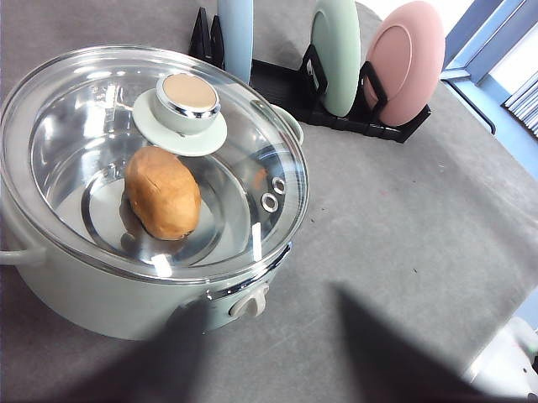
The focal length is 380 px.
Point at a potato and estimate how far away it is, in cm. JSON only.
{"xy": [161, 186], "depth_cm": 33.2}
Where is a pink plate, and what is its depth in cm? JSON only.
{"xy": [406, 52], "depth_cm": 59.9}
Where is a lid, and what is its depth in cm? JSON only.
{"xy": [70, 138], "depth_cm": 33.9}
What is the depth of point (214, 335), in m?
0.38
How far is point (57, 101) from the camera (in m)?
0.31
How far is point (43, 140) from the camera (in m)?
0.30
